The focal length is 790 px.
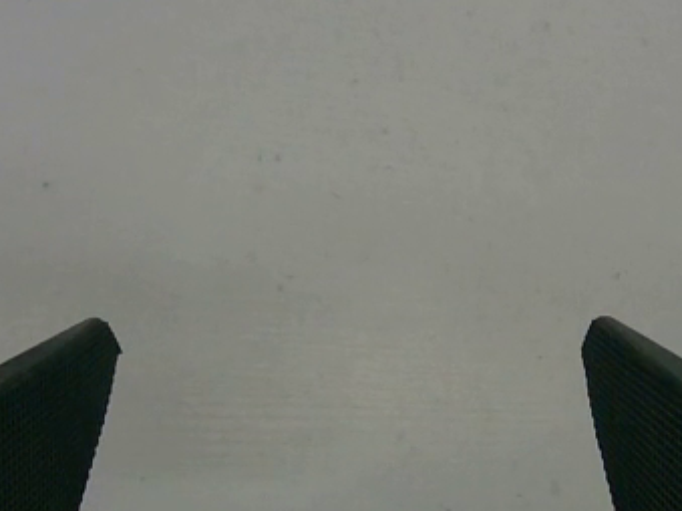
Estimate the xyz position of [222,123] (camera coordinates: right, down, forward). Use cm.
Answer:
(-5.1, -5.7, 34.3)

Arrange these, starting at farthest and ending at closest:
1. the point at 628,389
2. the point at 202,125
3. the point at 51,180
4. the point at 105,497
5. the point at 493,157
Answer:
the point at 493,157 → the point at 202,125 → the point at 51,180 → the point at 105,497 → the point at 628,389

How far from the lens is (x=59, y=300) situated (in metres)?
0.306

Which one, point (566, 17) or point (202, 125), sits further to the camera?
point (566, 17)

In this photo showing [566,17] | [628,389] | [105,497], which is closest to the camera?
[628,389]

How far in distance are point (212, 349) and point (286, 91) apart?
121 millimetres

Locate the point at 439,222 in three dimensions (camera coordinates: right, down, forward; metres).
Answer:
(0.045, -0.015, 0.354)

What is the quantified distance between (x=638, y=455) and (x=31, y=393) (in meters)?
0.090

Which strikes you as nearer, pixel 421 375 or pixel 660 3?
pixel 421 375

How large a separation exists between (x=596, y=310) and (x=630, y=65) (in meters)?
0.139

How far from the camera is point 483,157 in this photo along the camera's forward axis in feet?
1.211

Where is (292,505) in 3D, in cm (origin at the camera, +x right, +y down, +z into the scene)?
(-1.8, 9.6, 30.4)

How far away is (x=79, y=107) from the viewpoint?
0.331 metres

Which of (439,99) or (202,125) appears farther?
(439,99)

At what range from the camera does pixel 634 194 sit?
384mm

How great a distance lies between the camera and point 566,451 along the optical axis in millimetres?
336

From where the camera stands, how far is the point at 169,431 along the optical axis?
0.302 m

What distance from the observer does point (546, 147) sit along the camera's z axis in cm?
37.9

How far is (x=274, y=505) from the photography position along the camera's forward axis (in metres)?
0.302

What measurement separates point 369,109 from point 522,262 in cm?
10.0

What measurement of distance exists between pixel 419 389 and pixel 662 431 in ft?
0.730

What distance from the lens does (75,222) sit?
1.037 ft
